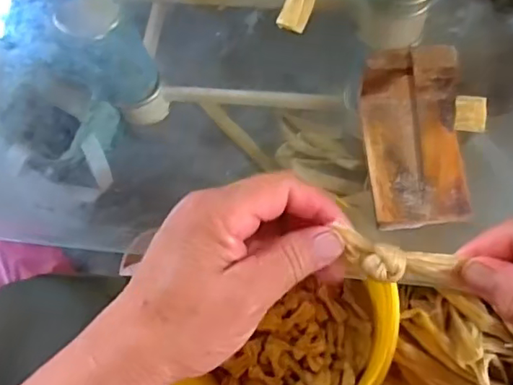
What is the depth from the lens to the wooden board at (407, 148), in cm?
36.8
